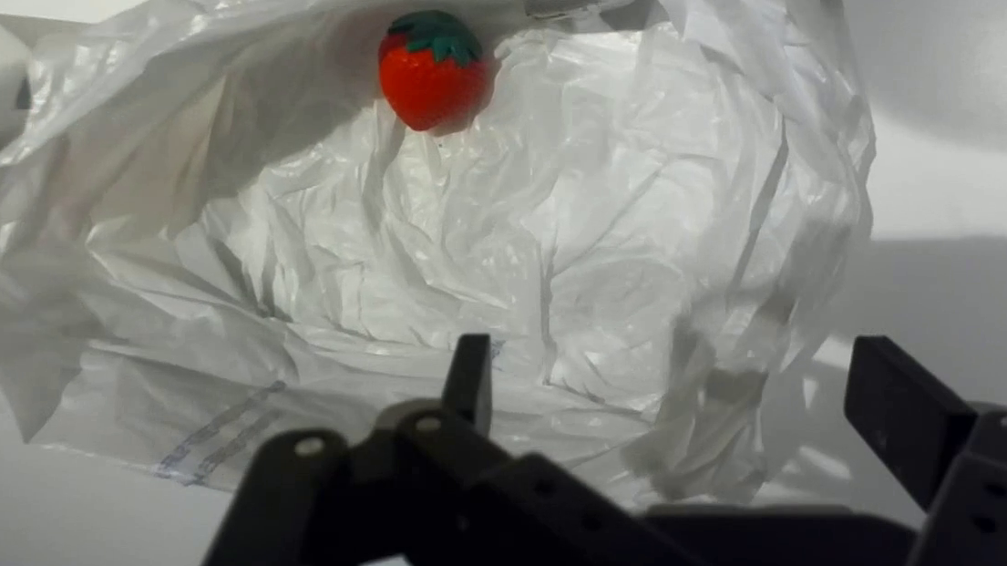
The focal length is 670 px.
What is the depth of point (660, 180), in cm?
28.7
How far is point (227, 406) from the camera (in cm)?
29.9
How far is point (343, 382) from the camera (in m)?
0.329
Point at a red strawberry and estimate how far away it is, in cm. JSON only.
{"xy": [431, 81], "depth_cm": 26.9}
